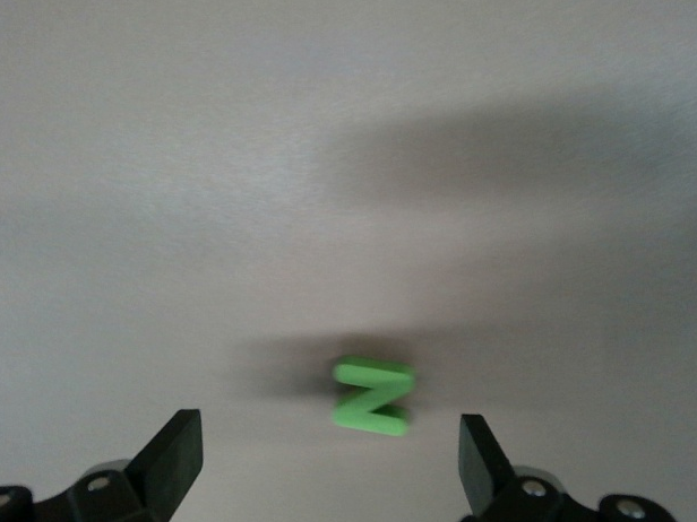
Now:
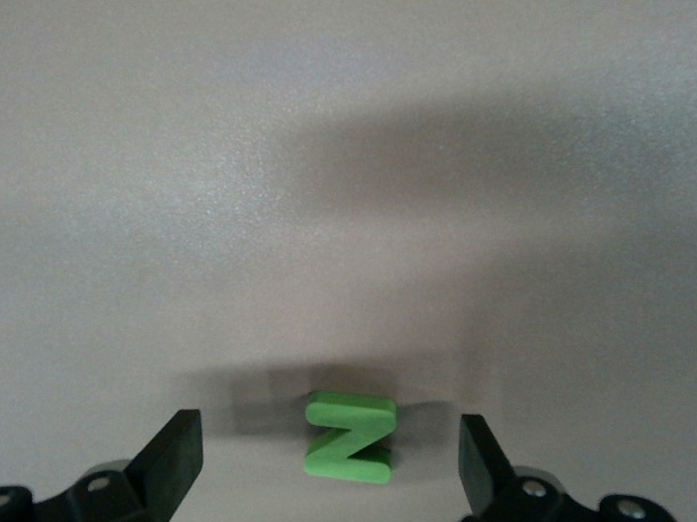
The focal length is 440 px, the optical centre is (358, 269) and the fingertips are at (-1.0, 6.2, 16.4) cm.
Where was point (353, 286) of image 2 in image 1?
[379, 268]
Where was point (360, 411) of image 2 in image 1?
[382, 374]
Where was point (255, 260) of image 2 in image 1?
[297, 243]
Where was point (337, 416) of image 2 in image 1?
[362, 377]
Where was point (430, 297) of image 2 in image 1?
[446, 280]
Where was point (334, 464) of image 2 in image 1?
[358, 418]
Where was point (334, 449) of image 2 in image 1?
[358, 404]
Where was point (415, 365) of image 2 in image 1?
[431, 337]
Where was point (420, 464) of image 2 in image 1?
[434, 421]
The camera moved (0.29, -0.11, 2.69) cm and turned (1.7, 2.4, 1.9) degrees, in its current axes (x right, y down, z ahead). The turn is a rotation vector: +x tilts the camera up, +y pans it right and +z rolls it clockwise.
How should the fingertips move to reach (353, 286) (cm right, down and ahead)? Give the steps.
Same point in image 1: (379, 268)
Lens distortion: small
With the camera's turn undone = (379, 268) rotated by (-1.7, -2.4, -1.9) degrees = (361, 281)
Shift in x = 361 - 353 = 8 px, too small to triangulate
Depth ~ 14.6 cm
Right of the camera = (x - centre x) * depth / focal length = (353 - 358) * 14.6 / 440 = -0.2 cm
Down from the camera = (y - centre y) * depth / focal length = (286 - 269) * 14.6 / 440 = 0.6 cm
From the fingertips = (right, down, depth) - fingertips = (-0.2, 0.6, 14.6) - (-1.0, 6.2, 16.4) = (0.8, -5.6, -1.8) cm
Is that point where the fingertips would close? no
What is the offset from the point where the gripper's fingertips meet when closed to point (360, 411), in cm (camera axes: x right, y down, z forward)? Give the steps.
Same point in image 1: (382, 374)
Lens distortion: small
With the camera's turn undone = (382, 374) rotated by (-1.7, -2.4, -1.9) degrees = (367, 387)
Shift in y = 387 - 411 = -24 px
Pixels from centre = 387 - 269 = 118 px
Depth = (focal length * move down - pixels from centre * move ahead) / shift = (440 * (-0.11) - 118 * 2.69) / (-24) = (-48.4 - 317.42) / (-24) = -365.82 / (-24) = 15.2 cm
Right of the camera = (x - centre x) * depth / focal length = (360 - 358) * 15.2 / 440 = 0.1 cm
Down from the camera = (y - centre y) * depth / focal length = (411 - 269) * 15.2 / 440 = 4.9 cm
From the fingertips = (right, down, depth) - fingertips = (0.1, 4.9, 15.2) - (-1.0, 6.2, 16.4) = (1.1, -1.3, -1.2) cm
Is that point where the fingertips would close? maybe
